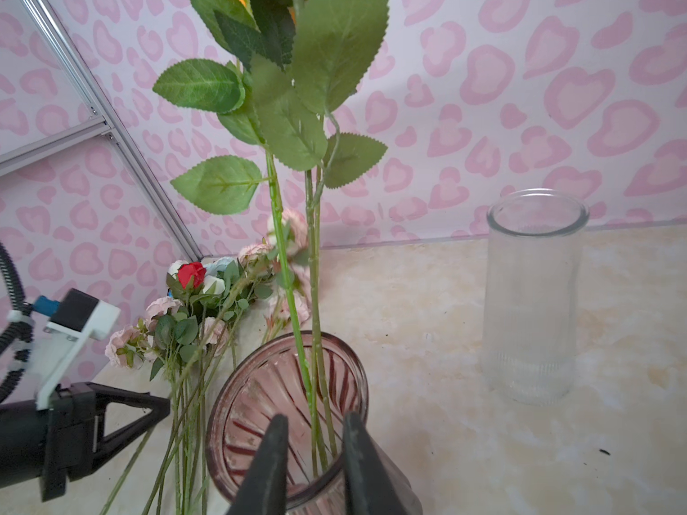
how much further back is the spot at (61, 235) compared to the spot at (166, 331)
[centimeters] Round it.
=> ~9 centimetres
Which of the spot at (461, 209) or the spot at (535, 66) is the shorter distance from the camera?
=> the spot at (535, 66)
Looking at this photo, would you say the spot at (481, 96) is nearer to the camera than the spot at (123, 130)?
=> yes
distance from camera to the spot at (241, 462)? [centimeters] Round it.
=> ~16 centimetres
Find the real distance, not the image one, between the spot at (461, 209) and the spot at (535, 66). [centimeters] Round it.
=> ~22 centimetres
